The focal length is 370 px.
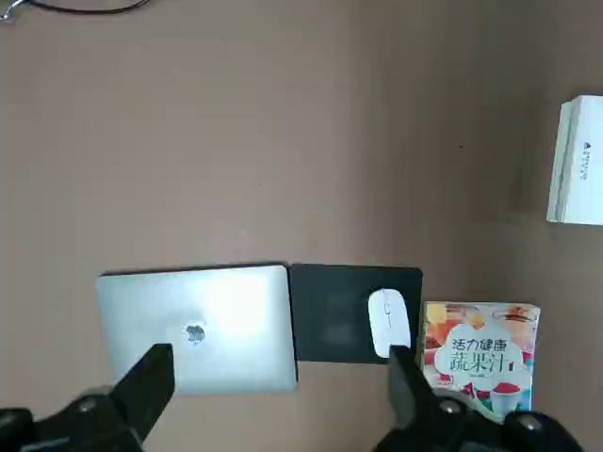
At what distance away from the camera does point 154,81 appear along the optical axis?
53.2cm

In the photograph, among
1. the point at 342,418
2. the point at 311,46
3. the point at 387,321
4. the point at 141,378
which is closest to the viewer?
the point at 141,378

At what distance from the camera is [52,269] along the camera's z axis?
22.99 inches

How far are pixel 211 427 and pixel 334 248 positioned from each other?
37.5cm

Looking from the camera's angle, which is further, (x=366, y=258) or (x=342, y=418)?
(x=342, y=418)

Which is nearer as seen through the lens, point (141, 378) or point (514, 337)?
point (141, 378)

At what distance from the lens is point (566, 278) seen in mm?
562

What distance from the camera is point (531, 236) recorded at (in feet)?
1.811

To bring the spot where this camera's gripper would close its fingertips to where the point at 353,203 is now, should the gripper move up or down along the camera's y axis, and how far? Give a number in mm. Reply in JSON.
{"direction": "up", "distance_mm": 92}

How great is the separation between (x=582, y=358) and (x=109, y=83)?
0.850 meters

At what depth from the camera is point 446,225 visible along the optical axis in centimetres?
55.3

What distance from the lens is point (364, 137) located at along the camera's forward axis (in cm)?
53.6

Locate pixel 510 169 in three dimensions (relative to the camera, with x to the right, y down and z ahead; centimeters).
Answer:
(30.6, -9.1, 53.6)

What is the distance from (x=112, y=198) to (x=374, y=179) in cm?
40.2

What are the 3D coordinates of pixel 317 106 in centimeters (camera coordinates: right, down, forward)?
(2.2, -18.1, 53.1)

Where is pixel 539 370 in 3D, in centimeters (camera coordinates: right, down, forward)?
(38.5, 22.7, 59.0)

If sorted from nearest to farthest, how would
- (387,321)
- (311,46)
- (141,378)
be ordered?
(141,378) < (311,46) < (387,321)

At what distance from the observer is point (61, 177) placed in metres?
0.559

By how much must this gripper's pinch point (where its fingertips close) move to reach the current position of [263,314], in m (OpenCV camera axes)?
(-0.054, 0.081, 0.418)

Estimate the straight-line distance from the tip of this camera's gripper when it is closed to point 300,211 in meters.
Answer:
0.408

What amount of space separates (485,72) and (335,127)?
225mm

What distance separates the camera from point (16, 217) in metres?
0.572

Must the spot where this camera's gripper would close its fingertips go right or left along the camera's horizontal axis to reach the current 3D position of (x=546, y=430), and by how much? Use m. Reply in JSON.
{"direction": "right", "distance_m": 0.066}

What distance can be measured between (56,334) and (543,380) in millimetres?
807

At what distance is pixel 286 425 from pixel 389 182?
0.437m

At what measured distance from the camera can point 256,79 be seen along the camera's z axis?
527 millimetres

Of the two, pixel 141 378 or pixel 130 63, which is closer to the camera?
pixel 141 378
